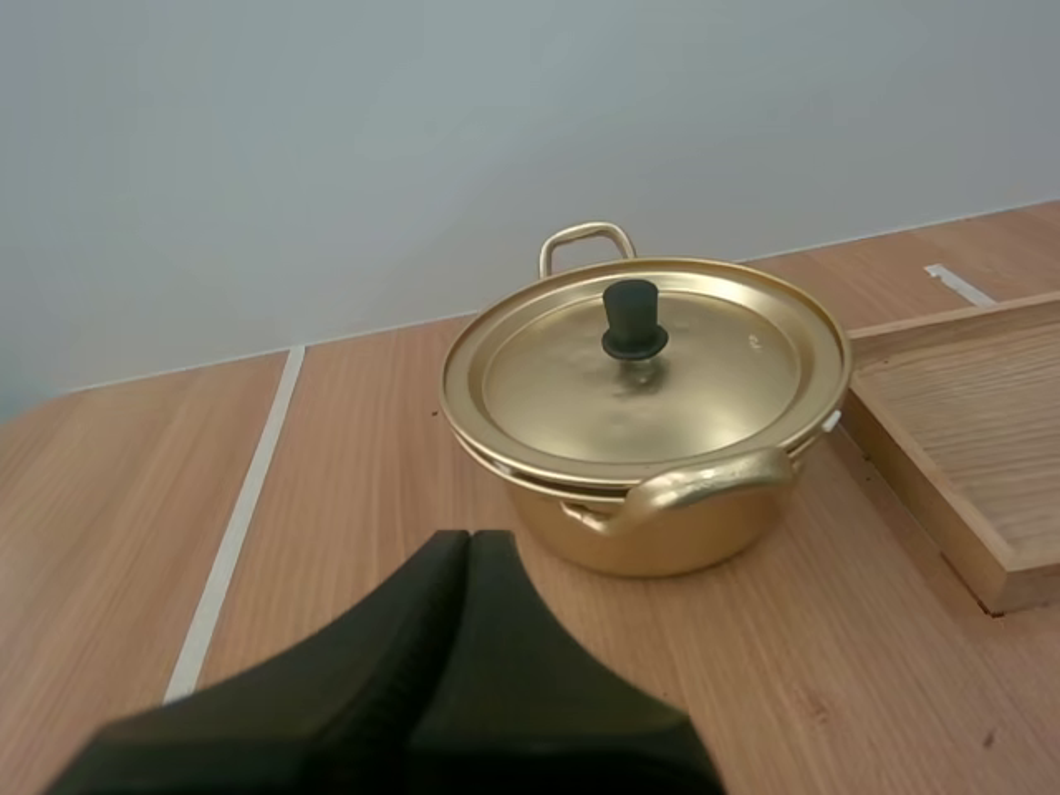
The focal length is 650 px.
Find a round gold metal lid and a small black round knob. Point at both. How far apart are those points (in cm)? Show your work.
Round gold metal lid: at (749, 373), depth ≈ 25.5 cm
Small black round knob: at (635, 335), depth ≈ 26.2 cm
Difference in the image plane ≈ 4.7 cm
Depth difference = 26.2 - 25.5 = 0.7 cm
Total distance = sqrt(difference in the image plane^2 + depth difference^2) = sqrt(4.7^2 + 0.7^2) = 4.8 cm
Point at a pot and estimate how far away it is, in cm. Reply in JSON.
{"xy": [646, 398], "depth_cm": 24.7}
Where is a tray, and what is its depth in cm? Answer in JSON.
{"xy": [951, 409], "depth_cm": 30.8}
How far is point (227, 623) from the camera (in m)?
0.281
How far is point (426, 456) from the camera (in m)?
0.356
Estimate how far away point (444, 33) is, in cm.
37.6
